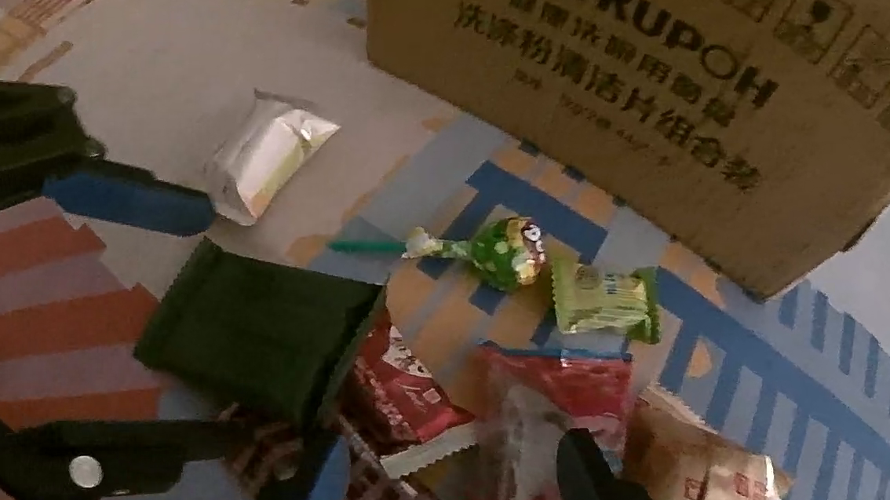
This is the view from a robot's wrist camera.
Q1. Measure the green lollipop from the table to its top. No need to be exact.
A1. about 2 centimetres

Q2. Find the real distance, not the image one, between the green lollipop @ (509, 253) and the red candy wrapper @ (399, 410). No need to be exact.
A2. about 6 centimetres

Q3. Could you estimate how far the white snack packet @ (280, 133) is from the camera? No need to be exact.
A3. about 17 centimetres

